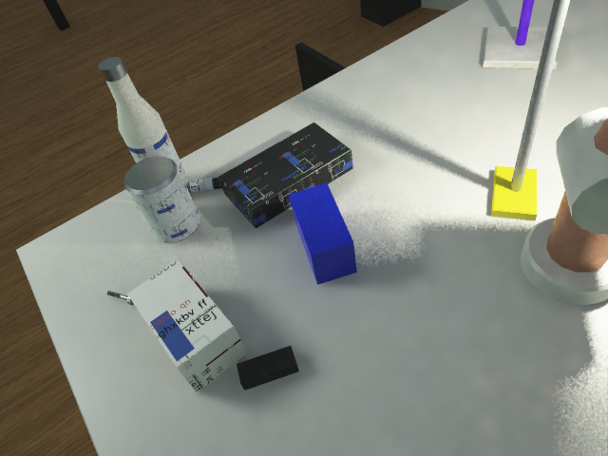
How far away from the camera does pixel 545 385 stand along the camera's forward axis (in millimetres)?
516

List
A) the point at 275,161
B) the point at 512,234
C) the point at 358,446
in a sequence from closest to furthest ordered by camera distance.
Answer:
1. the point at 358,446
2. the point at 512,234
3. the point at 275,161

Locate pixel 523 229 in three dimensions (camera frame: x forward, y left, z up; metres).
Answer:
(0.648, -0.289, -0.002)

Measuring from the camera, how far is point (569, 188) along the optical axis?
472mm

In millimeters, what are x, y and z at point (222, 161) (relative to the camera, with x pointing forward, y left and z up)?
(828, 136, 111)

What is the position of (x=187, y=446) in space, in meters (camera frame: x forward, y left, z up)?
(0.530, 0.125, -0.234)

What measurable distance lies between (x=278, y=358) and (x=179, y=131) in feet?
6.961

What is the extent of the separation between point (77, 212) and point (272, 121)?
5.389 feet

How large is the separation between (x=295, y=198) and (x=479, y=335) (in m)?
0.283

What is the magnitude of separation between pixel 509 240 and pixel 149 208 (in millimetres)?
477

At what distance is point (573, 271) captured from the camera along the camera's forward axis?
0.558 metres

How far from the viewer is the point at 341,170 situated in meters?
0.756

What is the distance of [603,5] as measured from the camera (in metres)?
0.965

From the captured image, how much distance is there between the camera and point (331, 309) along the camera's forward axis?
0.613 meters

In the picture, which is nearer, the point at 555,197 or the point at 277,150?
the point at 555,197

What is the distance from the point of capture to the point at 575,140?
483 mm

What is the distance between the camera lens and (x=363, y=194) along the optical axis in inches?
28.82

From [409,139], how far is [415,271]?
0.260 m

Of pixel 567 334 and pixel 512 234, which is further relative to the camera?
pixel 512 234

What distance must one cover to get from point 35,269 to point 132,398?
288 mm

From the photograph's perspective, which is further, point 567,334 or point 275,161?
point 275,161

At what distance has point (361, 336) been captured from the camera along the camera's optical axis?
58.3 centimetres

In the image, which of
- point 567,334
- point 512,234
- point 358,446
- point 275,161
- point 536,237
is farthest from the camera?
point 275,161
